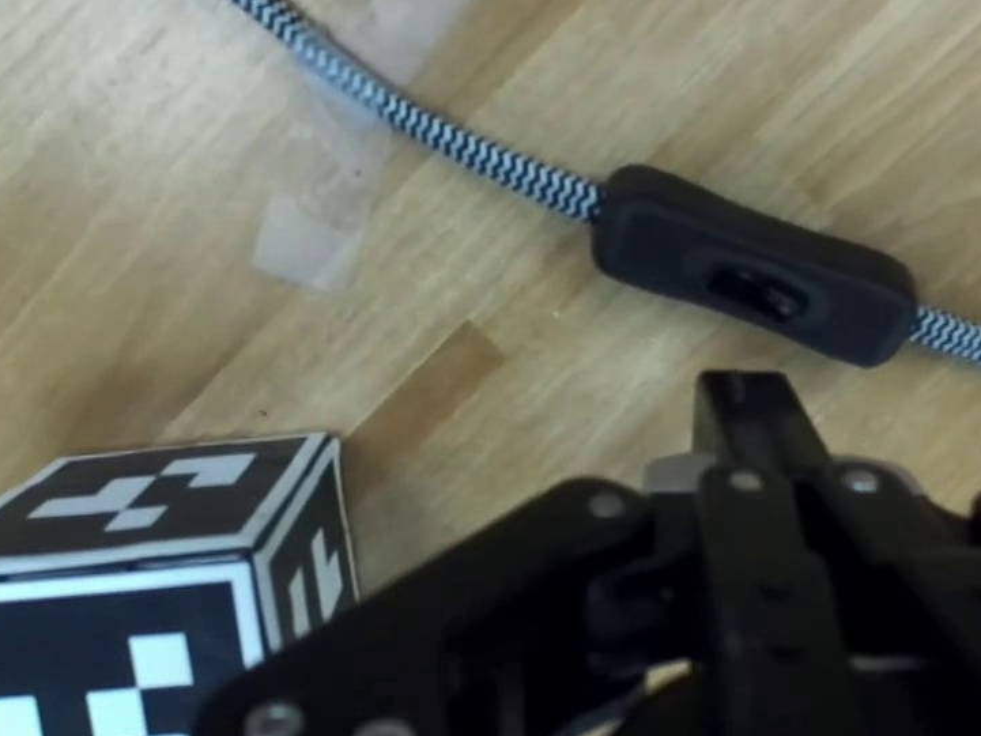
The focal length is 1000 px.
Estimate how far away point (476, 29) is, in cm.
17.8
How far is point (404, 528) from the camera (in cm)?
19.5
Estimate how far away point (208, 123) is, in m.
0.18
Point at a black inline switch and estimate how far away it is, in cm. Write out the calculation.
Pixel: (701, 251)
Edges: (602, 211), (912, 327)
Span in the image = √((912 − 602)² + (327 − 211)²) = 331 px
True span ≈ 5.7 cm
Distance = focal length × true span ÷ span in the image = 1000 × 5.7 ÷ 331 = 17.2 cm
